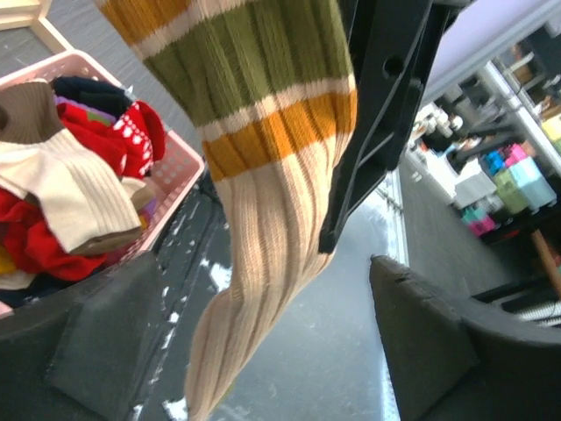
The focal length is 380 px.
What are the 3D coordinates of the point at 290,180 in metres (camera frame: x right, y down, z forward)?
(0.003, -0.010, 0.132)

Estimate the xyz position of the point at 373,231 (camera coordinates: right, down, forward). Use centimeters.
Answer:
(22.9, 5.3, 94.0)

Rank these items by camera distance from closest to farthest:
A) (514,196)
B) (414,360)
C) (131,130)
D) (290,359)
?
(414,360)
(131,130)
(290,359)
(514,196)

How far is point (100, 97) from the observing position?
1.432ft

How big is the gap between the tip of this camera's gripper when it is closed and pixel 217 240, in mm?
424

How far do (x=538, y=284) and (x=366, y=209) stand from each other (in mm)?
2908

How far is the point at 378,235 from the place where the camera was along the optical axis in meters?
0.954

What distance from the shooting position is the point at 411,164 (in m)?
1.427

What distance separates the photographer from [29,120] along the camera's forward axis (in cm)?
35.7

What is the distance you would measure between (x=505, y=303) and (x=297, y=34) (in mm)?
3873

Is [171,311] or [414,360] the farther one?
[171,311]

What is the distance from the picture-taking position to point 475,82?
98.9 centimetres

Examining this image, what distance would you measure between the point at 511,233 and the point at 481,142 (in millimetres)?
3929

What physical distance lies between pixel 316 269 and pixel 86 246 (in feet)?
0.897

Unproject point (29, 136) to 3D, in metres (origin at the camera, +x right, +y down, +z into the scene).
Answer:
(-0.244, -0.072, 0.357)

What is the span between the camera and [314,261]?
0.151 metres

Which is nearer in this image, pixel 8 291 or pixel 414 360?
pixel 414 360

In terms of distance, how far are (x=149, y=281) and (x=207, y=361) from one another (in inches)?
1.74

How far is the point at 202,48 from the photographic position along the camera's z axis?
0.389 ft

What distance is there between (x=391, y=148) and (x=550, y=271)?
315.2 cm

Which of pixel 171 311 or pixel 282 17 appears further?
pixel 171 311

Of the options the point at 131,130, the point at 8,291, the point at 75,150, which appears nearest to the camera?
the point at 8,291

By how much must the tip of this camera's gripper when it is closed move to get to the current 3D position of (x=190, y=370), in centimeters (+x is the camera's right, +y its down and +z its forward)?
(-3.1, 4.9, 0.9)

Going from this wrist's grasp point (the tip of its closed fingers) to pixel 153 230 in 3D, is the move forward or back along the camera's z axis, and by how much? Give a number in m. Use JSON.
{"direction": "forward", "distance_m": 0.257}

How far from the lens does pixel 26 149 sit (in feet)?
1.141

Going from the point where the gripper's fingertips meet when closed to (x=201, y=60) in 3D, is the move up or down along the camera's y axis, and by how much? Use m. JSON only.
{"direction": "up", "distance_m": 0.067}

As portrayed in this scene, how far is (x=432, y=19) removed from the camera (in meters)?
0.178
